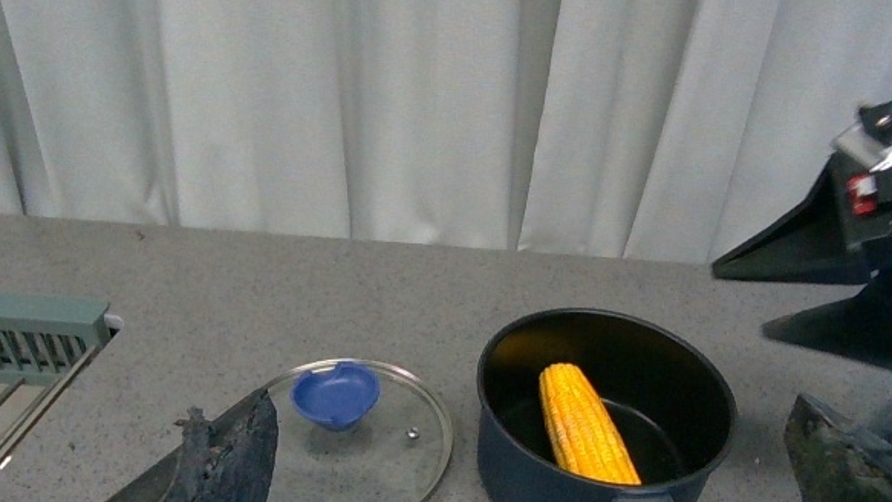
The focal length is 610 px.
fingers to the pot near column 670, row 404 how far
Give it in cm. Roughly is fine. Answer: The pot near column 670, row 404 is 39 cm away.
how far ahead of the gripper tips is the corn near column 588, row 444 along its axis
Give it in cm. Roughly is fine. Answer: About 21 cm along the axis.
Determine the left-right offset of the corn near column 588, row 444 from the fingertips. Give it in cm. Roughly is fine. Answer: 6 cm to the right or so.
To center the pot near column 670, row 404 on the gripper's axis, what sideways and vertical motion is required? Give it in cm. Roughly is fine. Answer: Go 14 cm to the right and 23 cm down.
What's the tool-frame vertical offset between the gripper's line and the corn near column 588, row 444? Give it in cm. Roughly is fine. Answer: Shift 21 cm down to line up.
